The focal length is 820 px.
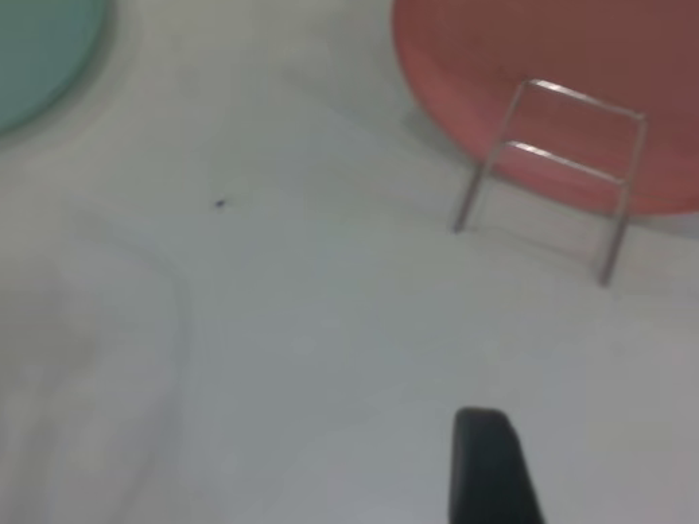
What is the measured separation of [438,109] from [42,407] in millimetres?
277

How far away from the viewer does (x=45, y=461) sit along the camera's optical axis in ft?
1.445

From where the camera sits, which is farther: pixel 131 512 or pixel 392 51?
pixel 392 51

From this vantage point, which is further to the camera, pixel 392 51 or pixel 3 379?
pixel 392 51

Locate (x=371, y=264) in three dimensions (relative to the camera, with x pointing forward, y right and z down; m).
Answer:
(0.474, 0.012, 0.002)

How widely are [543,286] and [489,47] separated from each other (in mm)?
135

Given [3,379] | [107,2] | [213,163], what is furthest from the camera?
[107,2]

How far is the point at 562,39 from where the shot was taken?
44.6cm

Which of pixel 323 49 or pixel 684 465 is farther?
pixel 323 49

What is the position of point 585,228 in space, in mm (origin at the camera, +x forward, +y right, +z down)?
(475, 134, -19)

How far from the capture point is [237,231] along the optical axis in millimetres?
489

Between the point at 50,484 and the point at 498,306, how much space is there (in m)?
0.261

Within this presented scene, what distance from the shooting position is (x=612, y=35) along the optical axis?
1.440 feet

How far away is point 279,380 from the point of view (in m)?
0.450

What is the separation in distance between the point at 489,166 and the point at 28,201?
0.282 metres

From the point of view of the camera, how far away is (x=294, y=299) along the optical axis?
46.8 cm

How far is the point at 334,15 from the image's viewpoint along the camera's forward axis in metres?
0.548

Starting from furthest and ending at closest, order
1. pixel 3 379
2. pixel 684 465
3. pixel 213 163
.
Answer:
1. pixel 213 163
2. pixel 3 379
3. pixel 684 465

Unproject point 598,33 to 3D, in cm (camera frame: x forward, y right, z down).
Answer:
(44.0, 13.1, -12.1)

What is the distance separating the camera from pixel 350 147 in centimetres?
50.7

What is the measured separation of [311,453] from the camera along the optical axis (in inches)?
17.03

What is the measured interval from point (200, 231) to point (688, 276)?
278 mm

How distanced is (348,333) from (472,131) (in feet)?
0.444
